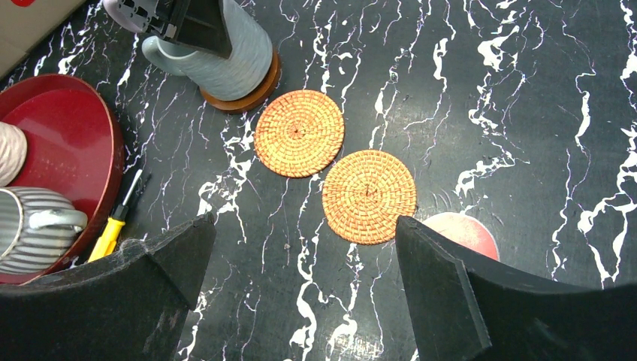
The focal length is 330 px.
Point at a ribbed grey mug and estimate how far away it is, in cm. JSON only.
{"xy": [43, 222], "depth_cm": 34.1}
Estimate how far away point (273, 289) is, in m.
0.34
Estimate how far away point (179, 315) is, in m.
0.12
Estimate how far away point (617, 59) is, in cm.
31.8
